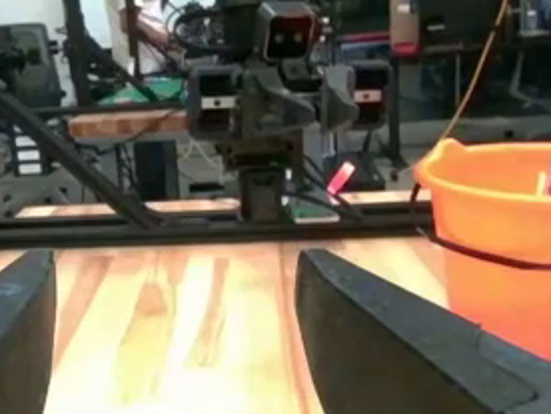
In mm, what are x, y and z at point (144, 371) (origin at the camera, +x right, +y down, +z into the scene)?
(-101, 126, 496)

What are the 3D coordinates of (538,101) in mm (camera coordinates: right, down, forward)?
(1598, -675, 4500)

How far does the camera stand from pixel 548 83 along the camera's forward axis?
4479 millimetres

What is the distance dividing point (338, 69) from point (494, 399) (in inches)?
21.47

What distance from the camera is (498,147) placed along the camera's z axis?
59.2cm

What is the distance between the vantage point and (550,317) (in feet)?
1.59

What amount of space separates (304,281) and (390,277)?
0.57m

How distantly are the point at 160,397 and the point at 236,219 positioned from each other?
1.226 feet

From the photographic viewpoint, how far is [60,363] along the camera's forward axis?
508 mm

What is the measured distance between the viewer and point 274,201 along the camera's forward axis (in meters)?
0.77

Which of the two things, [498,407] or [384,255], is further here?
[384,255]

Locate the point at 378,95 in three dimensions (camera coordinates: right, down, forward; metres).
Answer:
(0.089, -0.102, 0.621)

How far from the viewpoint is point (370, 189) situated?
0.97 metres

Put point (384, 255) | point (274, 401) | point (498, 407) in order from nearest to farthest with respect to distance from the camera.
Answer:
point (498, 407) < point (274, 401) < point (384, 255)

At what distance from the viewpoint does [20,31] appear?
287.7cm

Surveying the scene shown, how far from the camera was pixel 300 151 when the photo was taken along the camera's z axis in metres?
0.76

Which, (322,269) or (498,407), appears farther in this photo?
(322,269)

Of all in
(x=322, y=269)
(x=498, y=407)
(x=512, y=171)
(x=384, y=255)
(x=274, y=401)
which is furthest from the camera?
(x=384, y=255)

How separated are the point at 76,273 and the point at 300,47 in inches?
13.28

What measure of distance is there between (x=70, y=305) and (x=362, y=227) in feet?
1.14

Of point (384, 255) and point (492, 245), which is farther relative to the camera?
point (384, 255)

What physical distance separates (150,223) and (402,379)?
2.372 ft

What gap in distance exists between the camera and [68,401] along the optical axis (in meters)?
0.46
